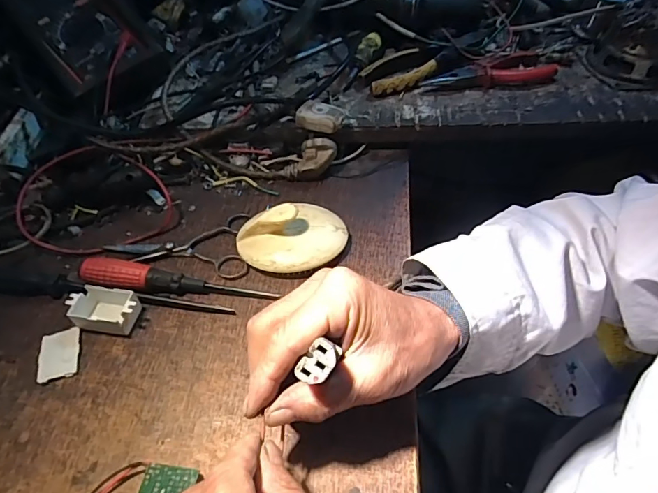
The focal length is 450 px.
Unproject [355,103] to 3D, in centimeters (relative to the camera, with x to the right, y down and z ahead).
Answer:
(2.9, -15.3, 48.0)

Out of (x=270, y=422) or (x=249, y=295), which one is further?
(x=249, y=295)

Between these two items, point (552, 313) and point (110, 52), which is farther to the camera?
point (110, 52)

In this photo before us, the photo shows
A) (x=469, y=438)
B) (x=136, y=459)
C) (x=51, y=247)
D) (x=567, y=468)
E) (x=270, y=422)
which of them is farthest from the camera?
(x=469, y=438)

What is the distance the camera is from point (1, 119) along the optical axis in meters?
0.46

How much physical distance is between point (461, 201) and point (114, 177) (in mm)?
384

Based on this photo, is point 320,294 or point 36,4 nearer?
point 320,294

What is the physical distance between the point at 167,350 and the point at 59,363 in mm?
76

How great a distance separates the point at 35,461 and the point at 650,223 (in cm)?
45.3

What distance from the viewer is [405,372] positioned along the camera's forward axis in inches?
10.01

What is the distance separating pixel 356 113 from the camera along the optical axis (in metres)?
0.47

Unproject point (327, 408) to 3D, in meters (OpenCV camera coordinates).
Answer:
(-0.001, 0.086, 0.240)

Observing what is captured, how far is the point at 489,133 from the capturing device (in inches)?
17.78

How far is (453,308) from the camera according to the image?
0.943 feet

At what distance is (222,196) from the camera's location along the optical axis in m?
0.44

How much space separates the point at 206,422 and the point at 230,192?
0.23 metres

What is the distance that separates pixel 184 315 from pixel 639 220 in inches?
14.01

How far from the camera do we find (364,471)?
275 mm

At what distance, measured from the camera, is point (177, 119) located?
0.46 metres

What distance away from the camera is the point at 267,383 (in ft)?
0.79

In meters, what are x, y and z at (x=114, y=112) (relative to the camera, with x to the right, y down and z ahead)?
(-0.235, -0.146, 0.495)

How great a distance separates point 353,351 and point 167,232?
238 millimetres

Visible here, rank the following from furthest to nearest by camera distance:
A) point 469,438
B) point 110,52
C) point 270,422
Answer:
point 469,438, point 110,52, point 270,422
